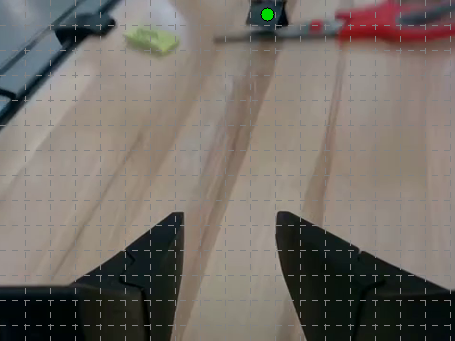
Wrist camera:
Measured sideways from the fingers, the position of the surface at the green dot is 44 mm to the right.
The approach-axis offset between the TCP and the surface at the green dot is 175 mm.
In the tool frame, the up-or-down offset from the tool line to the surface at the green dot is 88 mm up.
